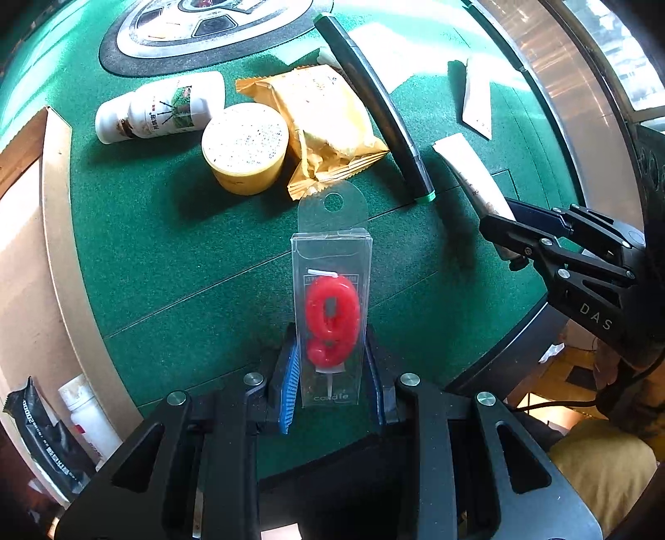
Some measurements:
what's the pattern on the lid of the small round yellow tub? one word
Speckled
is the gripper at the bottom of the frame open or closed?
It's open, with a gap between the two jaws.
How much distance separates the camera from the spot at (349, 290)? (in cm) Answer in JSON.
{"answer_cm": 9.2}
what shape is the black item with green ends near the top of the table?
Long, thin stick
